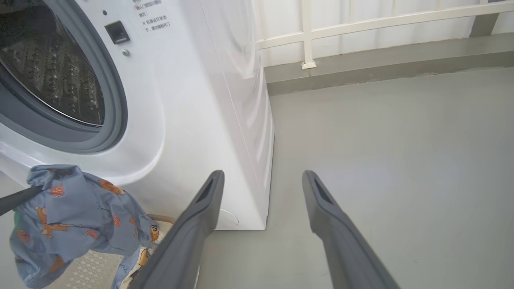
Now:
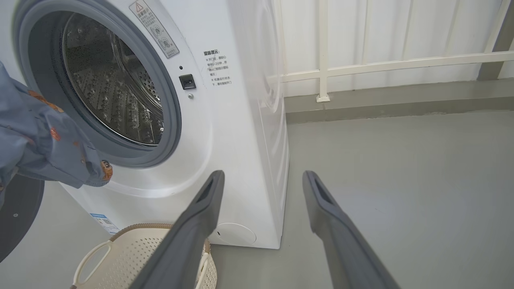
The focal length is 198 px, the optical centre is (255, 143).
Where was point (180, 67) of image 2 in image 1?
[104, 12]
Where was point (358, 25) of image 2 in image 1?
out of view
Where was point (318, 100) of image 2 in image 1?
[303, 66]
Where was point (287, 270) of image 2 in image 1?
[275, 251]
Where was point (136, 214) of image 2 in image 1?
hidden
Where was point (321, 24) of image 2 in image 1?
out of view
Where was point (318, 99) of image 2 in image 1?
[303, 66]
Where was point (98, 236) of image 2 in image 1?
hidden
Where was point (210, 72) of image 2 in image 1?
[139, 12]
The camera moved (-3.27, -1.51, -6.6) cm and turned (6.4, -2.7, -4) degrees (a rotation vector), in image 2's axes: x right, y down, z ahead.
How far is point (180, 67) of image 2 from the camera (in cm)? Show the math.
In image 1: (104, 12)
Lens distortion: too large to triangulate
Depth ≈ 28.7 cm
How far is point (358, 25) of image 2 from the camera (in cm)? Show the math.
In image 1: out of view, so can't triangulate
Depth ≈ 88.5 cm
